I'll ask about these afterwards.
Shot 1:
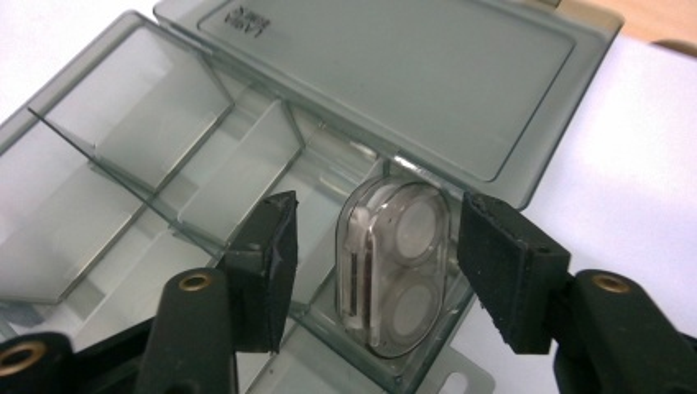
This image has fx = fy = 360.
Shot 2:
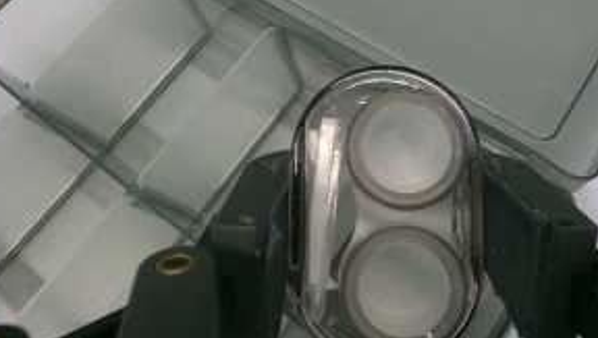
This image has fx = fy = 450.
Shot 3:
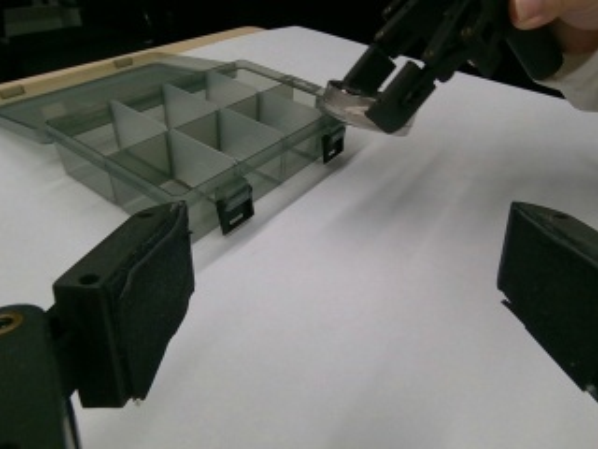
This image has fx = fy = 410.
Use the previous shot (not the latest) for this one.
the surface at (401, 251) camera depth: 81 millimeters.
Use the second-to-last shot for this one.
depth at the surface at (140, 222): 137 millimeters.
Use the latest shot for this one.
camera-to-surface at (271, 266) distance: 247 millimeters.
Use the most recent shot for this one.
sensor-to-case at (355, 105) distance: 248 millimeters.
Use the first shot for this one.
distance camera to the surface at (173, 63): 189 millimeters.
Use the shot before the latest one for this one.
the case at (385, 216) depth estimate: 83 millimeters.
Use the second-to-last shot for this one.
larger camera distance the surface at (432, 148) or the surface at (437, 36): The surface at (437, 36).
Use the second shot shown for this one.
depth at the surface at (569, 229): 60 millimeters.
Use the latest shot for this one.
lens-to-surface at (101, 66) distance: 439 millimeters.
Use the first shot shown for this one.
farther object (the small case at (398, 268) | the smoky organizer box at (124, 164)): The smoky organizer box.
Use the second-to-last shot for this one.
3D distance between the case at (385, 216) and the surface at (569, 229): 32 millimeters.
